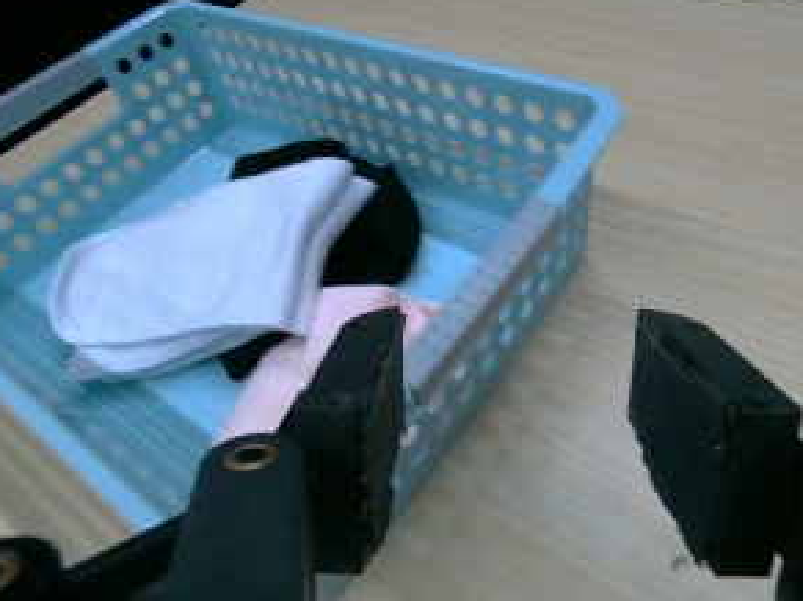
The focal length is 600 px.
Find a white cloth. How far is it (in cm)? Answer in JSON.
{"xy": [197, 279], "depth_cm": 27.0}
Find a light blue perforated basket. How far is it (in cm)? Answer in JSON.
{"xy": [211, 84], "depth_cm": 37.8}
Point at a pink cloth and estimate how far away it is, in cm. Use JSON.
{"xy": [288, 365], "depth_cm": 24.9}
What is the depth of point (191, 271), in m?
0.273
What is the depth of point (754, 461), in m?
0.070
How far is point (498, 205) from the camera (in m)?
0.303
